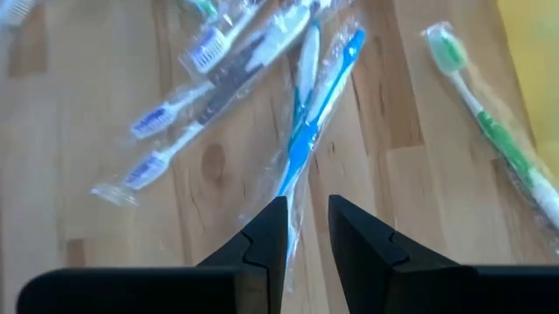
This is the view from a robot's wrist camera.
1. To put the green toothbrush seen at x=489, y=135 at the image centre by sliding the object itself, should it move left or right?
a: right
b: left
b
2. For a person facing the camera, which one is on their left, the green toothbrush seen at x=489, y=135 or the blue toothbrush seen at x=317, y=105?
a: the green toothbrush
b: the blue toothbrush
a
